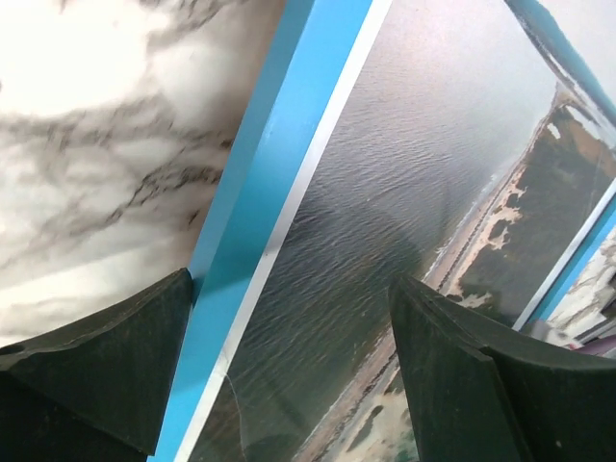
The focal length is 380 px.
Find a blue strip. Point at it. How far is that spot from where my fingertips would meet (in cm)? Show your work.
Where the fingertips would meet: at (294, 283), depth ≈ 14.9 cm
Blue strip: at (318, 29), depth ≈ 11.6 cm
Forward = object depth - fingertip depth = 11.6 - 14.9 = -3.3 cm
Right of the fingertips ≈ 0.9 cm
Down from the fingertips ≈ -8.3 cm
Straight-line distance = √(forward² + right² + down²) = √((-3.3)² + 0.9² + (-8.3)²) = 9.0 cm
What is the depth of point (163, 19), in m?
0.131
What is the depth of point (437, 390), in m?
0.098
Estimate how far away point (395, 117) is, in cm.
17.2
